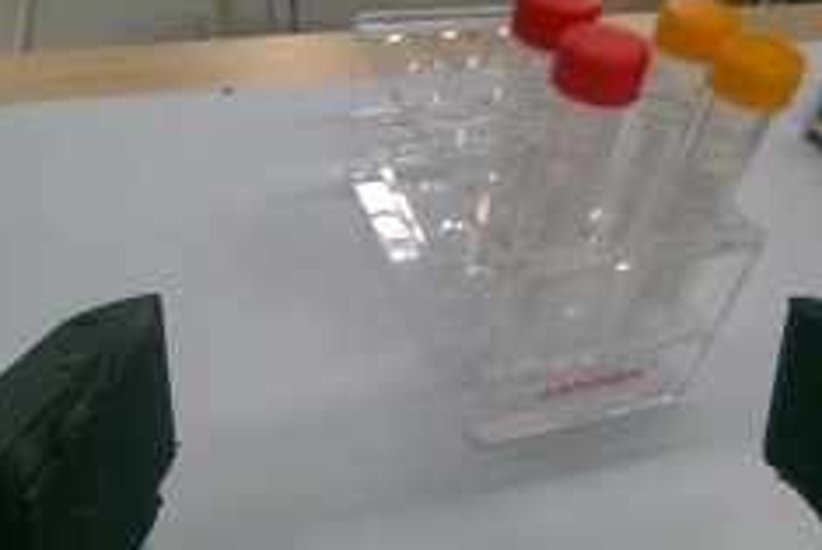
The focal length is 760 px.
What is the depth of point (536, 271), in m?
0.194
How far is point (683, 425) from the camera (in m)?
0.256
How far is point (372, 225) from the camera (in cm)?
32.0
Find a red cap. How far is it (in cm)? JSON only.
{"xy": [557, 1], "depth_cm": 18.0}
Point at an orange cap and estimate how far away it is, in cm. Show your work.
Position in the image: (760, 61)
Opposite edges: (720, 58), (796, 83)
Span in the image = √((796 − 720)² + (83 − 58)²) = 80 px
Real span ≈ 1.9 cm
Depth = focal length × real span ÷ span in the image = 760 × 1.9 ÷ 80 = 18.1 cm
